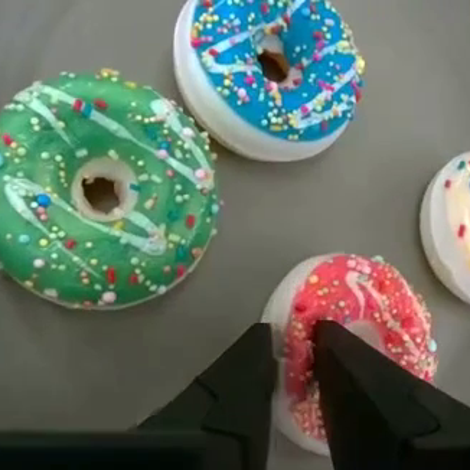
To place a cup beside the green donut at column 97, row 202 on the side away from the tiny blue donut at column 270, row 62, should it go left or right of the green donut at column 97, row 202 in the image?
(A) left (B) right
A

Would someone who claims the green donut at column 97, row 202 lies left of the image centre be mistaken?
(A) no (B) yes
A

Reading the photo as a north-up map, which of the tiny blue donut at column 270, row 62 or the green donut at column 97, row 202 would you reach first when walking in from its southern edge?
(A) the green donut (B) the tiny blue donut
A

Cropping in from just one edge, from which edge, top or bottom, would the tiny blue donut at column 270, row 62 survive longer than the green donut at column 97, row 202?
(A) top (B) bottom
B

